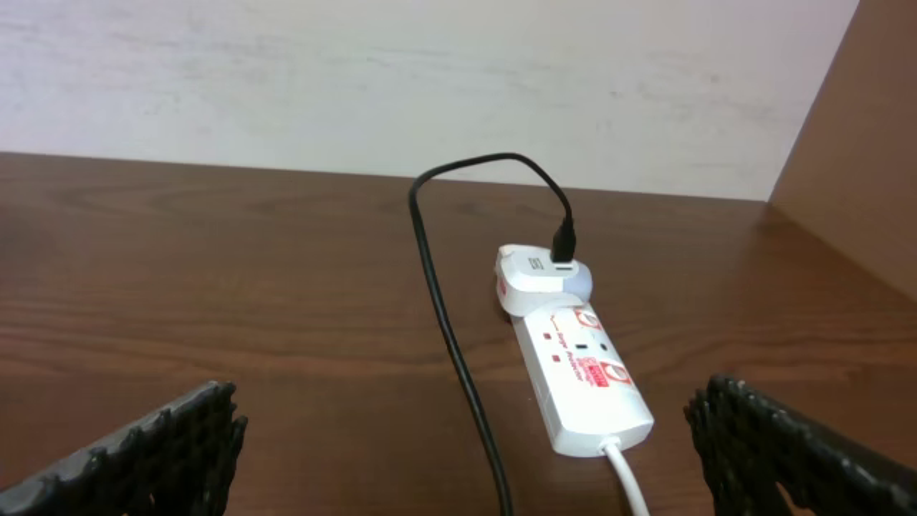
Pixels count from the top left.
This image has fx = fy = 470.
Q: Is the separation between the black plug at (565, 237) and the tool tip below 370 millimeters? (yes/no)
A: yes
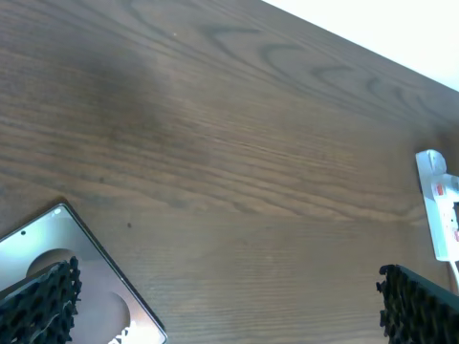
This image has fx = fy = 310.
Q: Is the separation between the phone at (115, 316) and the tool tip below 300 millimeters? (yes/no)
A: yes
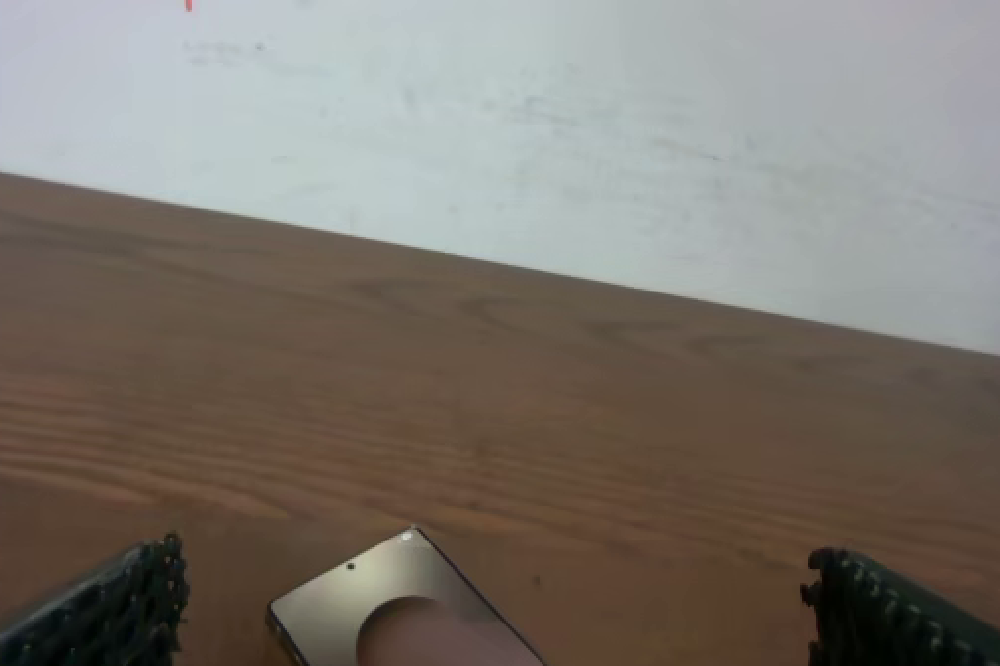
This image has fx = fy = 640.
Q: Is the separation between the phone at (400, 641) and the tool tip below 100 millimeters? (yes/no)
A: no
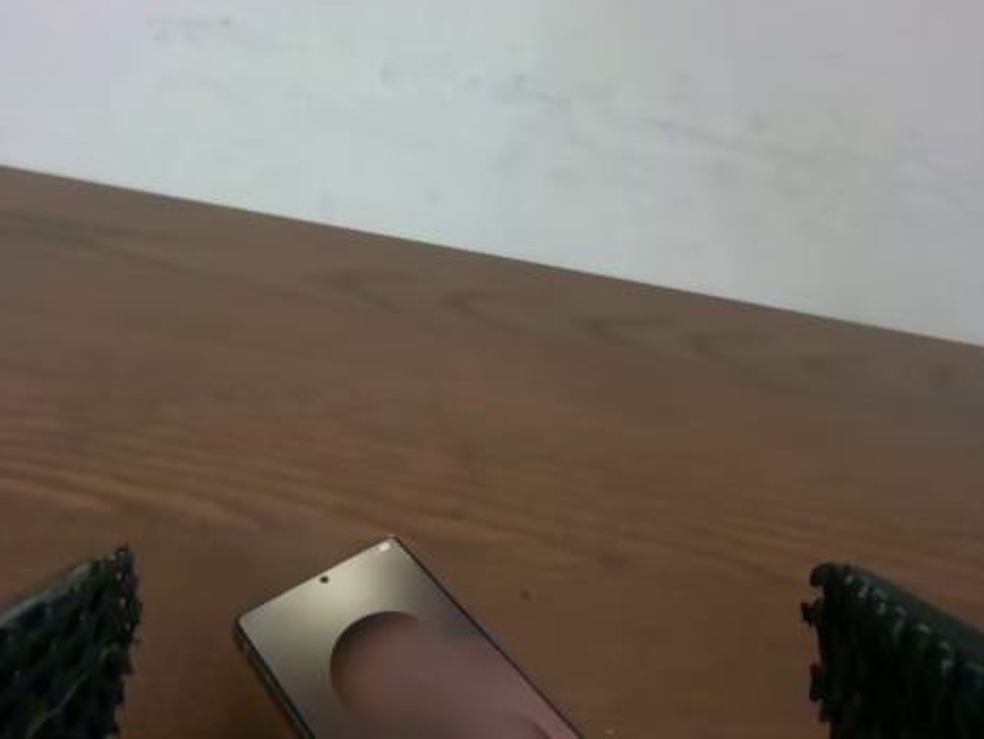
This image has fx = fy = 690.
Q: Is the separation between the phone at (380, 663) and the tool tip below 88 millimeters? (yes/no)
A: no
